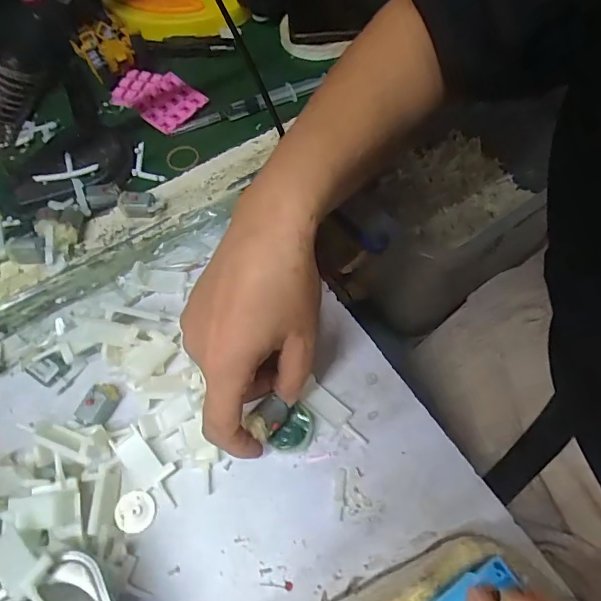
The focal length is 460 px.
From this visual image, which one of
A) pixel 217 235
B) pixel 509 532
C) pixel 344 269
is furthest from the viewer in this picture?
pixel 344 269

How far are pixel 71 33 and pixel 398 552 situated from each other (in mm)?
598

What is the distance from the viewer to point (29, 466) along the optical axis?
28.9 centimetres

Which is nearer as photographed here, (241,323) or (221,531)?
(241,323)

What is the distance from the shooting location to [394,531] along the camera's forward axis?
0.277m

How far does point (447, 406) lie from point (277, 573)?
19.9 cm

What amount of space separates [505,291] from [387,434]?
0.619 feet

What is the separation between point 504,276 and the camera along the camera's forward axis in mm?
424

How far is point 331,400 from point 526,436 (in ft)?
0.503

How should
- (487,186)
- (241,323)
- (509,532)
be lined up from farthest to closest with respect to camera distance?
(487,186) > (509,532) > (241,323)

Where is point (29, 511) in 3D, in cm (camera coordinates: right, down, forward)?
(-15.5, 12.1, 26.3)

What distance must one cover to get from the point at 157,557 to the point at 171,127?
363 mm

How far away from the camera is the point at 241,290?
234 millimetres

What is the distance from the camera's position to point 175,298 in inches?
14.09

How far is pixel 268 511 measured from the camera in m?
0.287

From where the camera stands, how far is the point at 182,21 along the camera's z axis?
0.508m

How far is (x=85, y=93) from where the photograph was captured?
1.592 feet

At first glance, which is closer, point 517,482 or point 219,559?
point 219,559

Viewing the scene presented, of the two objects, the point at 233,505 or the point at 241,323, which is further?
the point at 233,505

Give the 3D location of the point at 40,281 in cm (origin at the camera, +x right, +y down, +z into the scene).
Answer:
(-20.1, -1.5, 35.4)

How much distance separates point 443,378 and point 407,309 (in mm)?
504

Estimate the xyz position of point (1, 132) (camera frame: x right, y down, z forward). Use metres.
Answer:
(-0.286, -0.161, 0.438)

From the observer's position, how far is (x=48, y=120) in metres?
0.451
